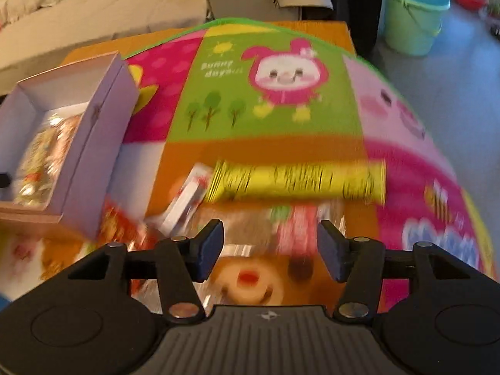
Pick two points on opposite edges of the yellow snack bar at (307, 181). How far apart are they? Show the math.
Physical span ≈ 14.8 cm
Edges: (211, 180), (385, 182)
Span in pixels = √((385 - 211)² + (182 - 180)²) = 174 px
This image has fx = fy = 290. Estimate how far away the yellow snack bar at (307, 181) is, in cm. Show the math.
Depth = focal length × physical span / span in pixels = 290 × 14.8 / 174 = 24.7 cm
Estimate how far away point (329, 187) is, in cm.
22.5
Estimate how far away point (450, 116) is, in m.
1.03
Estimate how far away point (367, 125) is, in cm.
26.9
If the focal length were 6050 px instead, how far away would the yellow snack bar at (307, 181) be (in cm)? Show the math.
Depth = focal length × physical span / span in pixels = 6050 × 14.8 / 174 = 514.6 cm
